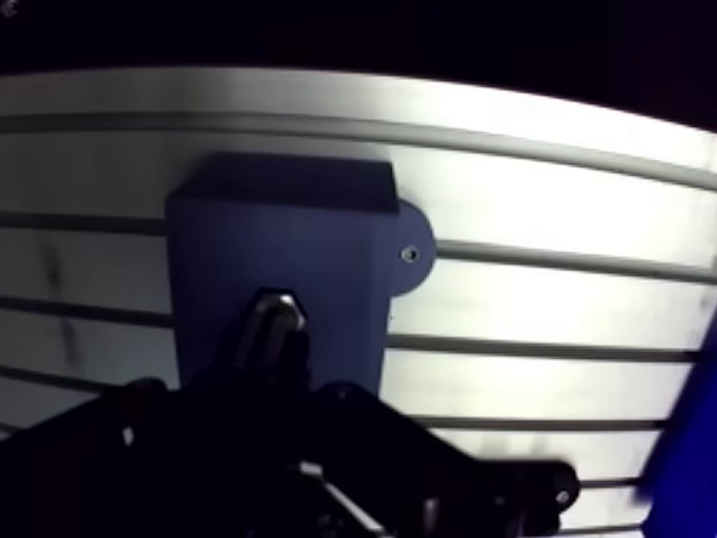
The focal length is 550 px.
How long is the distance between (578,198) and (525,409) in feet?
0.39

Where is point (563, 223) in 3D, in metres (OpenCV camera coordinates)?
(0.093, -0.021, 0.238)

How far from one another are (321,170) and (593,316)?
154mm

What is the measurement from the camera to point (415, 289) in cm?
25.4

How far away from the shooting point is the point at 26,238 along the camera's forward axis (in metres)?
0.25

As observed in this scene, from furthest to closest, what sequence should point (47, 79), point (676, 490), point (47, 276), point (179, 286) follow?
point (676, 490), point (47, 276), point (47, 79), point (179, 286)

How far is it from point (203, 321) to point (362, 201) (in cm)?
6.8

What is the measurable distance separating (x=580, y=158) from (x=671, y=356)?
134 millimetres

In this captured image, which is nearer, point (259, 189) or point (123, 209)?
point (259, 189)

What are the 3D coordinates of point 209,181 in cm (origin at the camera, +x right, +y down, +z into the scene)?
(-5.2, -3.1, 18.5)

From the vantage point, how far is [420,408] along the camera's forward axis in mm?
283

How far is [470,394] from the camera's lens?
27.8cm

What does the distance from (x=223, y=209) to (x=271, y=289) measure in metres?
0.03

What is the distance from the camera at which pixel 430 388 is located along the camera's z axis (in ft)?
0.91

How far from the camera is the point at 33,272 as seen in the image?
255 mm

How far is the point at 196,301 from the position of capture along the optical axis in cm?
18.1

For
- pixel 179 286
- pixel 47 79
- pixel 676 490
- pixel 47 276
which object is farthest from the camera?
pixel 676 490

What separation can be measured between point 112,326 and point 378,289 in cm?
16.5

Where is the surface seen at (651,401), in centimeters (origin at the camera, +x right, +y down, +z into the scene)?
(17.1, 7.6, 28.0)

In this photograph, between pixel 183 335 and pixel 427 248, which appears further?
pixel 427 248

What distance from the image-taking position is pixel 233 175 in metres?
0.20

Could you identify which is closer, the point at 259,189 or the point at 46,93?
the point at 259,189

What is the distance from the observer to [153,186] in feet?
0.77
